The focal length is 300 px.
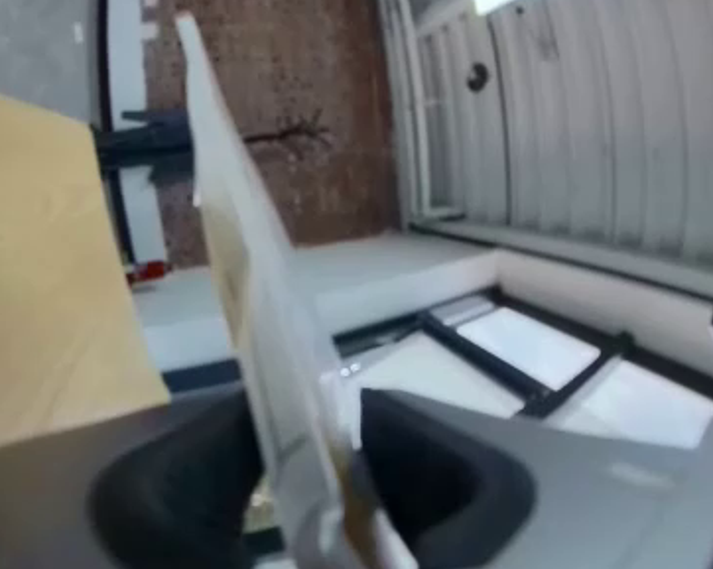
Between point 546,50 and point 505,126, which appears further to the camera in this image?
point 505,126

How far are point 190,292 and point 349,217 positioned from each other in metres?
1.594

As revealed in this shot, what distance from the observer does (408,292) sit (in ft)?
5.875

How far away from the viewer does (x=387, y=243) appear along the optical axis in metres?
2.588

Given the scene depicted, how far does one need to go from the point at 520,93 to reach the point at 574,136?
51.5cm

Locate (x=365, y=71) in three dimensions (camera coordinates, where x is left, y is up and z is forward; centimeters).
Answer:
(-14.1, 195.7, 234.0)

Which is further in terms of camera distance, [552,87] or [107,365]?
[552,87]

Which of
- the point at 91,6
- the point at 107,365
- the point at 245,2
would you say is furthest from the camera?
the point at 245,2

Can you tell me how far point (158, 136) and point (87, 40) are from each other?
980 millimetres

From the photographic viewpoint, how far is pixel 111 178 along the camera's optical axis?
1674 millimetres

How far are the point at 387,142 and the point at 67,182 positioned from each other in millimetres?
2825

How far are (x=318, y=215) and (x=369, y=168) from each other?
2.218ft

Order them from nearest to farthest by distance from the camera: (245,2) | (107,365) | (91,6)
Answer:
(107,365) < (91,6) < (245,2)

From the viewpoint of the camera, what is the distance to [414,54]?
6.747 feet

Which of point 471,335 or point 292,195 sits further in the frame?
point 292,195

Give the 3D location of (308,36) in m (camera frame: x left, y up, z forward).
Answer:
(0.353, 2.151, 2.018)

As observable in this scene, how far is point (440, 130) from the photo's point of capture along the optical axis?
2.607 m

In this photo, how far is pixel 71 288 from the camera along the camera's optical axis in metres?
0.196

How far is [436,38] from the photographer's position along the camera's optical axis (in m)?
2.194

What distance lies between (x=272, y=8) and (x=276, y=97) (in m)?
0.835

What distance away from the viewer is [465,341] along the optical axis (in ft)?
5.047

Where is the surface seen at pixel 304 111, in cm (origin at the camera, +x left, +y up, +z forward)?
(41.5, 147.9, 223.0)

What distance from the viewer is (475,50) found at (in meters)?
1.923
